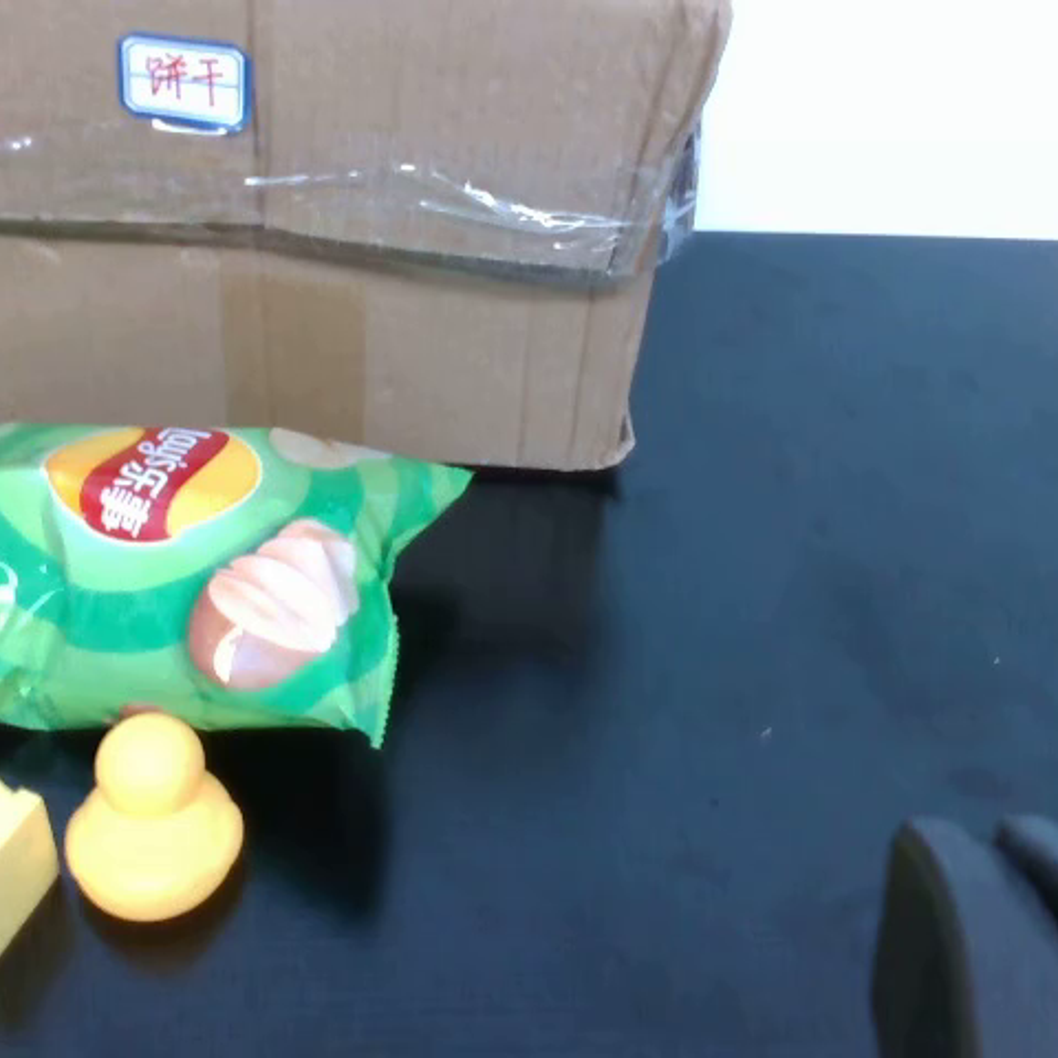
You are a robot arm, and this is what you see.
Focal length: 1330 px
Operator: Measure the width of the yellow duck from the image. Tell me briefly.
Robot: Just about 44 mm.
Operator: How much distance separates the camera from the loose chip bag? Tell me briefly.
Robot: It's about 383 mm away.
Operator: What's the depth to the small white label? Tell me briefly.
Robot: About 402 mm.
